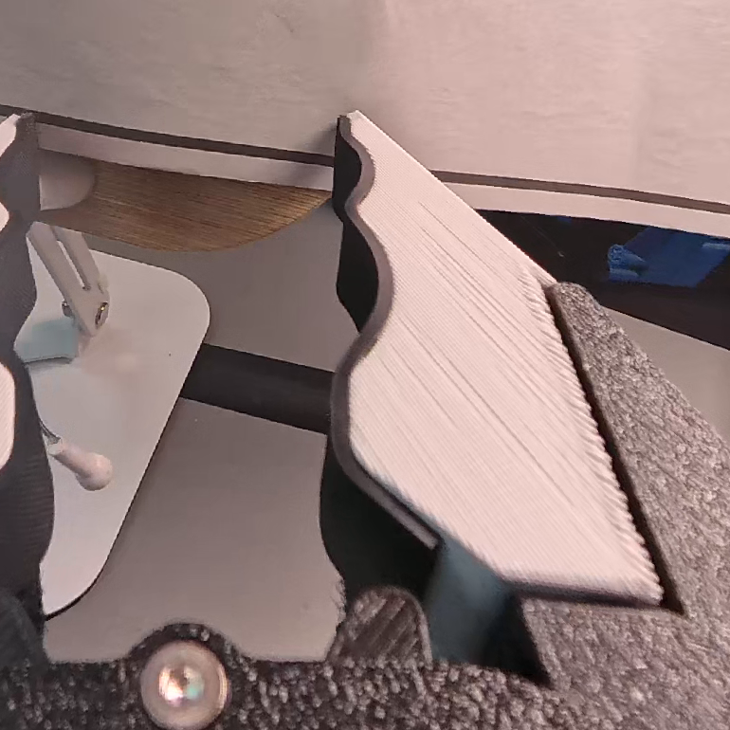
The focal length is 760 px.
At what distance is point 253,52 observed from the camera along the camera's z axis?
13.5 cm

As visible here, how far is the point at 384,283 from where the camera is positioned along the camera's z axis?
96 millimetres

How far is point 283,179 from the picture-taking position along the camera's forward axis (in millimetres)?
147

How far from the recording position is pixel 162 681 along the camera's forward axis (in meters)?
0.056

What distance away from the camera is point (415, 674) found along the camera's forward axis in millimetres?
60

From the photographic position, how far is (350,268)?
10.8cm
